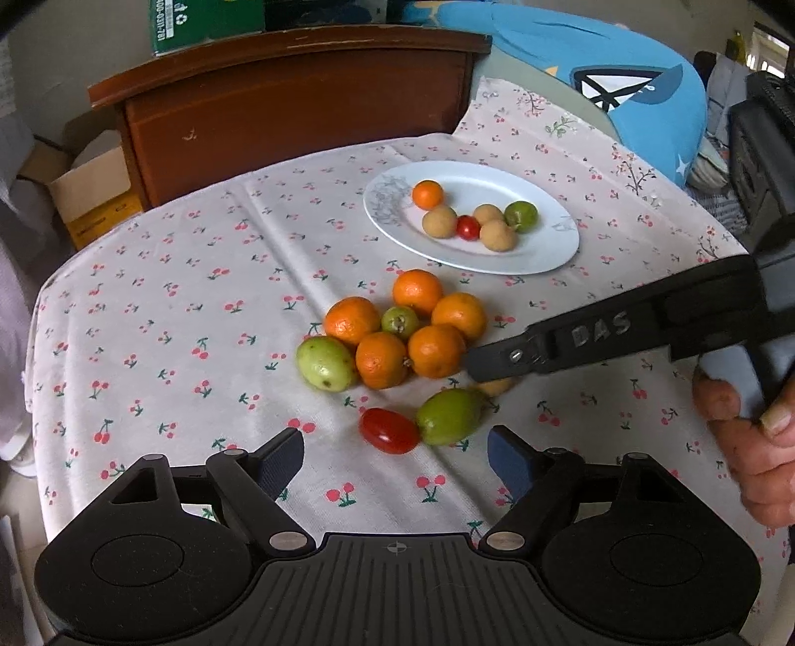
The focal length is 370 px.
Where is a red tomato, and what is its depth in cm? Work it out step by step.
Position in the image: (389, 430)
Opposite edges: (361, 417), (417, 445)
Size in the image = √((417 - 361)² + (445 - 417)²) = 63 px
Physical size ≈ 3.2 cm
Depth = focal length · physical size / size in the image = 370 · 3.2 / 63 = 18.8 cm
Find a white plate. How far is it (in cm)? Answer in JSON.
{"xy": [547, 259], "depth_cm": 28.7}
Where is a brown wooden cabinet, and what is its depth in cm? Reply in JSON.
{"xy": [298, 100], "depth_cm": 34.2}
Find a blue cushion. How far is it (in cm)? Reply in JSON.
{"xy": [621, 85], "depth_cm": 27.3}
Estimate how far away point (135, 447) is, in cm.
17.0
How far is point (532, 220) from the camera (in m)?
0.30
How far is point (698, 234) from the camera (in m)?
0.29
